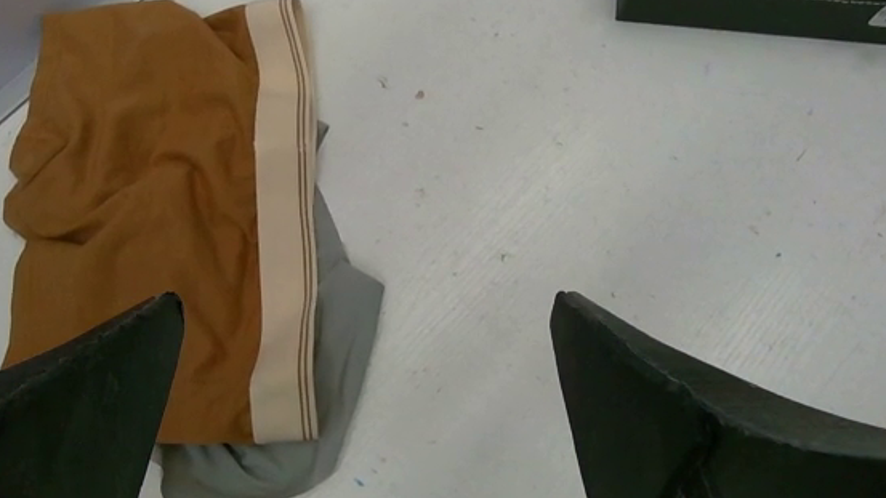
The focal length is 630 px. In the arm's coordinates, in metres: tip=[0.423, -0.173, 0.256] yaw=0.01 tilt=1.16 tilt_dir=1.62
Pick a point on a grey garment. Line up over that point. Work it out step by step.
Grey garment: at (217, 477)
Where the gripper would land: (416, 361)
Offset right in the image ~ -0.114 m
Offset up in the image ~ -0.065 m
Image right, in the arm's axes = (cos(yaw), sin(yaw)) = (cos(0.01), sin(0.01)) = (1.000, 0.010)
Image up, in the arm's axes = (-sin(yaw), cos(yaw)) = (-0.010, 1.000)
Move = offset right * image right + offset up * image up = -0.114 * (1.000, 0.010) + (-0.065) * (-0.010, 1.000) = (-0.113, -0.066) m
Goal = tip + move = (0.423, -0.173) + (-0.113, -0.066) = (0.310, -0.239) m
Distance to move = sqrt((-0.113)**2 + (-0.066)**2) = 0.131 m
Lined up already (within 0.02 m)? 0.131 >= 0.02, so no
